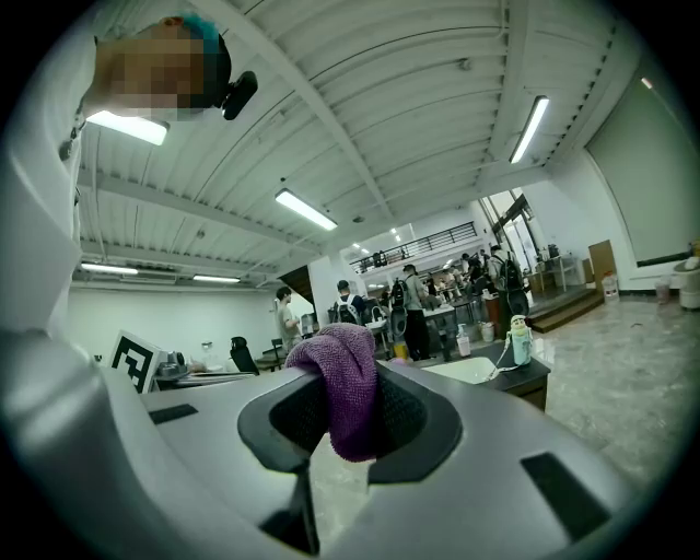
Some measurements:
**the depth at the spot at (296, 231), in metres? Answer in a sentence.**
Seen from the camera, the spot at (296, 231) lies at a depth of 3.11 m.

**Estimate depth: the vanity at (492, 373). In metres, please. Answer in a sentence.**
The estimated depth of the vanity at (492, 373) from the camera is 0.54 m.

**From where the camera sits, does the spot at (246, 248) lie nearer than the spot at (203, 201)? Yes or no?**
No

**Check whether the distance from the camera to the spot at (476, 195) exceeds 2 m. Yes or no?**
Yes

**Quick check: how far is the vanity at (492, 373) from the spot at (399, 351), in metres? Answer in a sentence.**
As the crow flies, the vanity at (492, 373) to the spot at (399, 351) is 2.55 m.

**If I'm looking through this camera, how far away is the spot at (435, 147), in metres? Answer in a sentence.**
Measured from the camera, the spot at (435, 147) is 1.70 m away.

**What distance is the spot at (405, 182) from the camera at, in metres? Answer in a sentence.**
The camera sees the spot at (405, 182) at a depth of 2.36 m.

